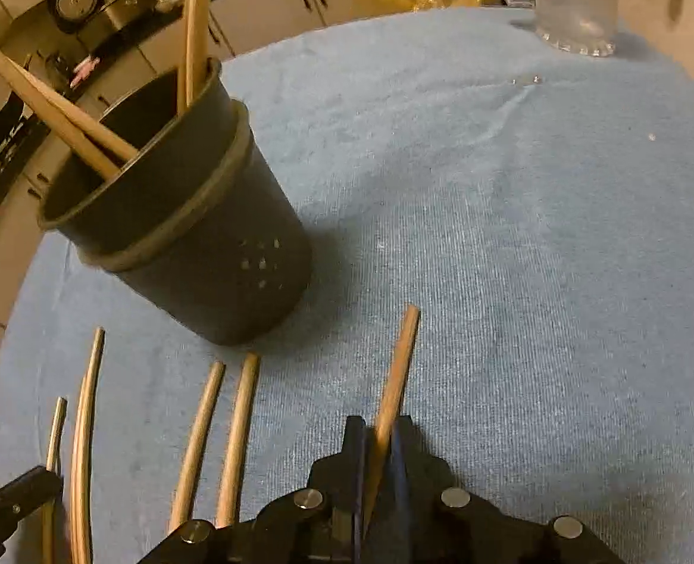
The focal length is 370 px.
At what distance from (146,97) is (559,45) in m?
0.320

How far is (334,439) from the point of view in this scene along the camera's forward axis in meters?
0.127

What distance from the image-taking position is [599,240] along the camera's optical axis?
0.447ft

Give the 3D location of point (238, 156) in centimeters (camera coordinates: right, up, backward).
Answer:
(-3.4, 4.0, -10.6)

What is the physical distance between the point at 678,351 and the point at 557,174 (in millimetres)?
105

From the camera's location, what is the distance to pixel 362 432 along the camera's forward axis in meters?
0.102

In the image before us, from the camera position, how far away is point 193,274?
0.117 meters

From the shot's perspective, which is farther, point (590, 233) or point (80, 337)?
point (80, 337)

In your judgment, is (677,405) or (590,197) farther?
(590,197)

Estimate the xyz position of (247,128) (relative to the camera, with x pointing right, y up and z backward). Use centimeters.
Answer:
(-3.3, 5.2, -11.2)

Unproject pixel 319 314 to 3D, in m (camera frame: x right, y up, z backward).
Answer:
(-0.012, -0.014, -0.157)

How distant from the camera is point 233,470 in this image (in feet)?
0.417

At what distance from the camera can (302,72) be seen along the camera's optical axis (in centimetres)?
30.0

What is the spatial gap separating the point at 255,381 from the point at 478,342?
0.307 ft

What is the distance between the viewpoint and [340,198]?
19.1 centimetres

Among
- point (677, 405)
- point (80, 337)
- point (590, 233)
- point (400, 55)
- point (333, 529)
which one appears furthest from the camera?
point (400, 55)

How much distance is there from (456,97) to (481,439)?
208 millimetres

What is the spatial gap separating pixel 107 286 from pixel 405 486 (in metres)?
0.244

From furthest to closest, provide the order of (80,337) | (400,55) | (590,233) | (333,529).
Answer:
(400,55)
(80,337)
(590,233)
(333,529)

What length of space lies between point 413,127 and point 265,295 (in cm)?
13.8

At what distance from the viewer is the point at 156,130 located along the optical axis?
13.1cm

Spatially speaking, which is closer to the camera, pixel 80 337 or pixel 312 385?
pixel 312 385

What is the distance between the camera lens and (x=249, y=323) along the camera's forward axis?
15.0cm
